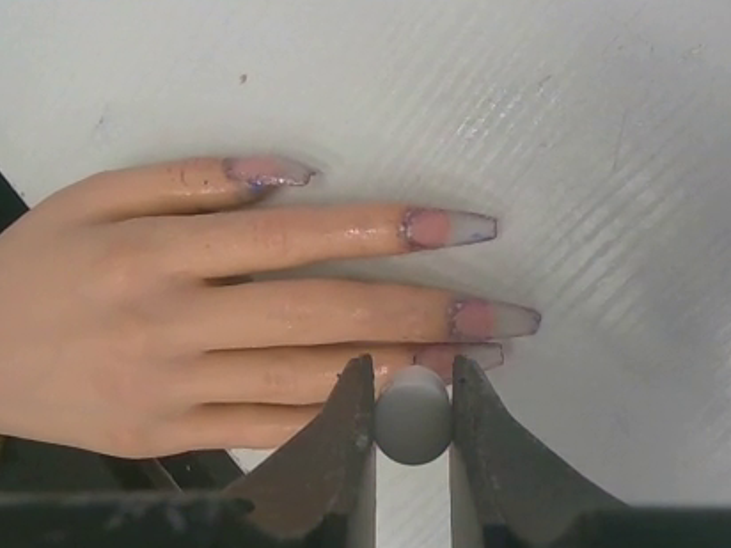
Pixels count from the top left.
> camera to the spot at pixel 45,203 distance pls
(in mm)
around 219mm
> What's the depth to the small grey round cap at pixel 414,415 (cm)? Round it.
around 12cm
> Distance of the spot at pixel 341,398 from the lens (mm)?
around 118mm
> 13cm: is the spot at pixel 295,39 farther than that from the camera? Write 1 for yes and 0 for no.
1
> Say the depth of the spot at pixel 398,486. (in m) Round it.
around 0.20m
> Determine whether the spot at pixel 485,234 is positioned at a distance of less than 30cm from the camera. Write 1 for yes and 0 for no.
1
